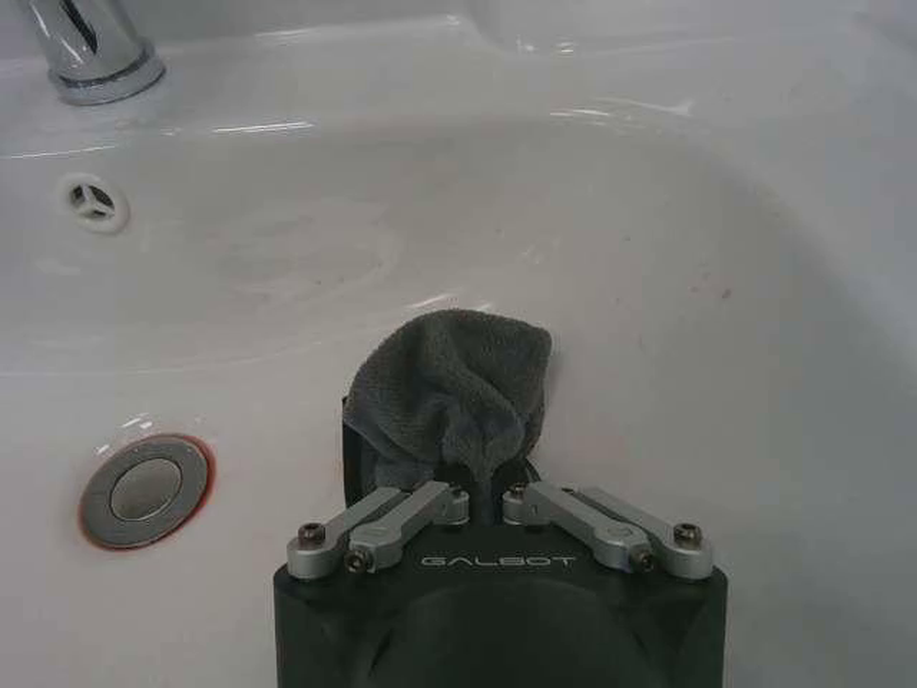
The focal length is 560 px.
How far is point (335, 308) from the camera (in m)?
0.284
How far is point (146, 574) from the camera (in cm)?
24.6
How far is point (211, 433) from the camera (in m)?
0.288
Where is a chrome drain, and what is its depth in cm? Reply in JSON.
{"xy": [145, 489], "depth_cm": 27.4}
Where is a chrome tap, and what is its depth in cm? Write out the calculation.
Location: (90, 49)
Edge pixels: (47, 60), (132, 25)
Size in the image = √((132 - 47)² + (60 - 25)²) = 92 px
True size ≈ 4.1 cm
Depth = focal length × true size / size in the image = 560 × 4.1 / 92 = 25.0 cm
